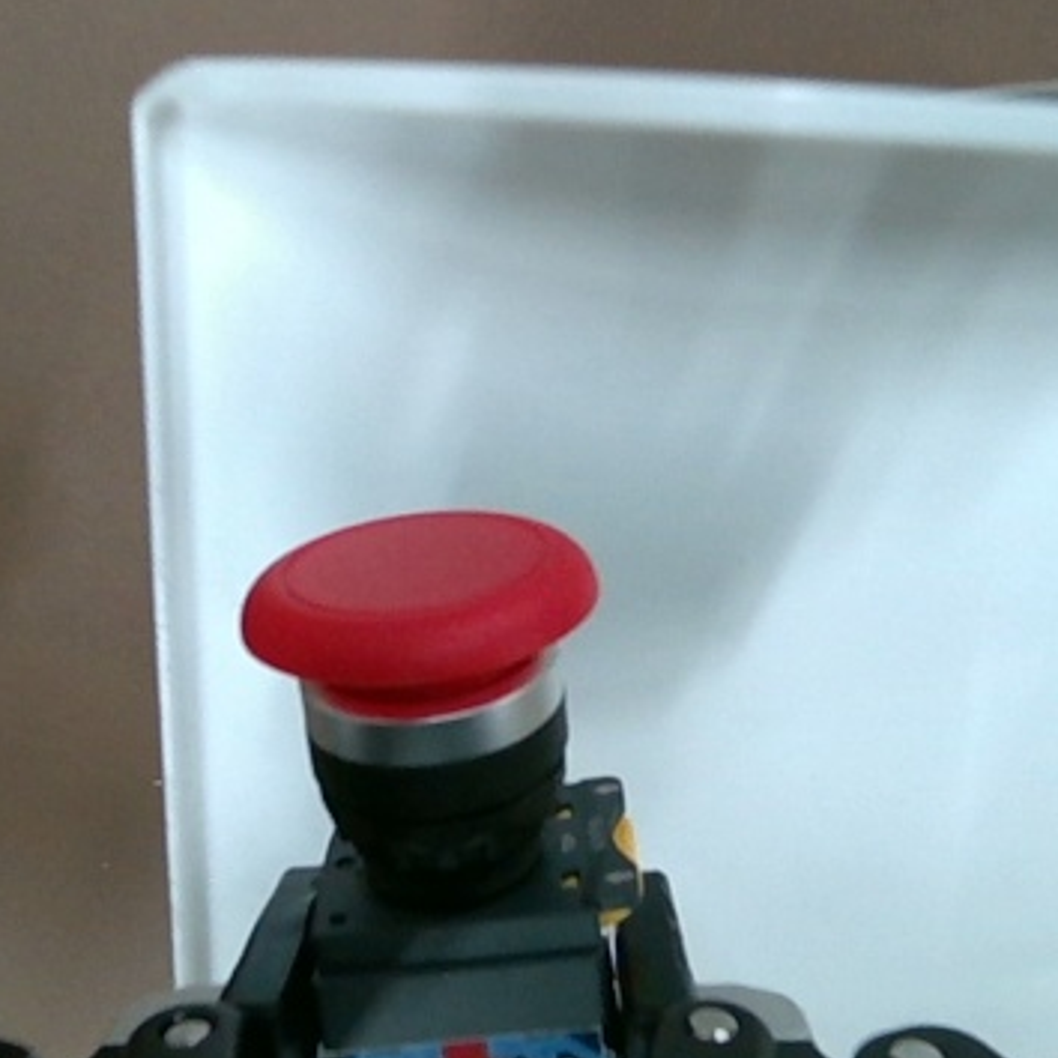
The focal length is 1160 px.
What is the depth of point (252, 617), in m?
0.127
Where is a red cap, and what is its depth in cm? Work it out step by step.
Position in the image: (428, 614)
Edge pixels: (247, 640), (596, 590)
Apparent size = sqrt((596 - 247)^2 + (640 - 590)^2) = 353 px
Real size ≈ 3.9 cm
Distance from the camera = focal length * real size / apparent size = 1160 * 3.9 / 353 = 12.8 cm
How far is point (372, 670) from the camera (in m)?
0.120
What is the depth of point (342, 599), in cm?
12.7
